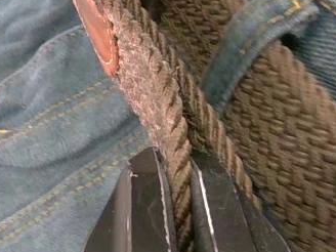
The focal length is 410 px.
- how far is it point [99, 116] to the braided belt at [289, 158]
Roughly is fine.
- 84 mm.
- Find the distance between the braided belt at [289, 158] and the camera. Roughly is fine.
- 93 mm.
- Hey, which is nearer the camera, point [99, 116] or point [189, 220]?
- Point [189, 220].
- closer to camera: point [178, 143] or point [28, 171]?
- Point [178, 143].
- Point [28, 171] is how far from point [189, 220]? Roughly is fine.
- 127 mm.
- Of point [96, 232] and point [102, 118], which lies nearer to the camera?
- Point [96, 232].
